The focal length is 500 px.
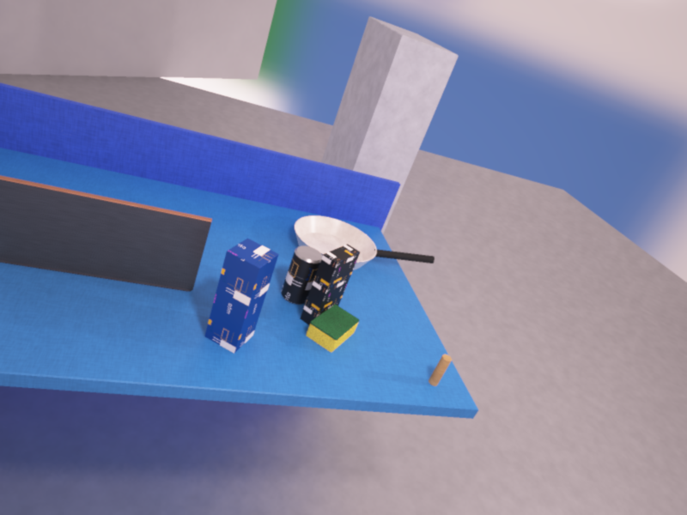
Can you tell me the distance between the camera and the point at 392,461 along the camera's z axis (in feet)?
5.893

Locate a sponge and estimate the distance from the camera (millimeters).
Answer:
(332, 328), 1038 millimeters

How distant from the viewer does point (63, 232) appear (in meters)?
0.883

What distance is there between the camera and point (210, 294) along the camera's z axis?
106.3 cm

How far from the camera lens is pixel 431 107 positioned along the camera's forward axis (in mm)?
2326

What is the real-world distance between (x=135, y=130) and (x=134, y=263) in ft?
1.758

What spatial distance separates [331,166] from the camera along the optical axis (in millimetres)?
1520

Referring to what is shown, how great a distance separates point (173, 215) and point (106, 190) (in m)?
0.532

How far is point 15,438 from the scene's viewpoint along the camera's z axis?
4.655 ft

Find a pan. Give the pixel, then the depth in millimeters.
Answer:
[343,233], 1492 millimeters

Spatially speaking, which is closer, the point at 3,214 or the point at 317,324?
the point at 3,214

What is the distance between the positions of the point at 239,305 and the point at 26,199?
1.264 ft

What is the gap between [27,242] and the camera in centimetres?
89.9

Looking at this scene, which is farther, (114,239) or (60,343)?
(114,239)

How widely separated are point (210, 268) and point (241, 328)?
286mm

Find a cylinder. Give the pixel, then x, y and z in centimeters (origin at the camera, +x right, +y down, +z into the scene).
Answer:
[440, 370], at (19.9, 23.2, 103.0)

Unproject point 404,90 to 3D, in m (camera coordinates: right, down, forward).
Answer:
(0.276, -0.752, 2.256)

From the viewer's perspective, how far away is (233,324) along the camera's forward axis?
912mm

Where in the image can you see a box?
(240, 293)

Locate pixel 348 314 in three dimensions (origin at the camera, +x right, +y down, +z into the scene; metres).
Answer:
(0.010, 0.125, 1.100)
